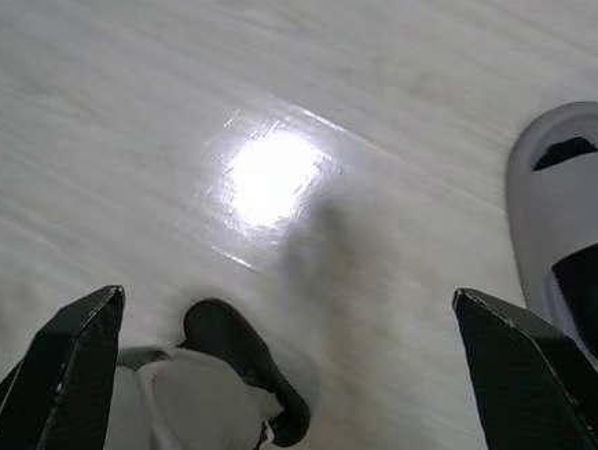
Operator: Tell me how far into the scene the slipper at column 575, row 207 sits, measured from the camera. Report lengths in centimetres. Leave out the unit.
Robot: 57.4
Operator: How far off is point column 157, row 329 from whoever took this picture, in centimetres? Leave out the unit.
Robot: 60.0
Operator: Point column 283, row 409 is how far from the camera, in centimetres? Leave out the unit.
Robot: 57.4
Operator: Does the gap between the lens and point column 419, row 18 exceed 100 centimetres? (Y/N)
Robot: N
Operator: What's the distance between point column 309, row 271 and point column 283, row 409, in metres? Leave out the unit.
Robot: 0.146
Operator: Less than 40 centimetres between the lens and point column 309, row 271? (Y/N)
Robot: N
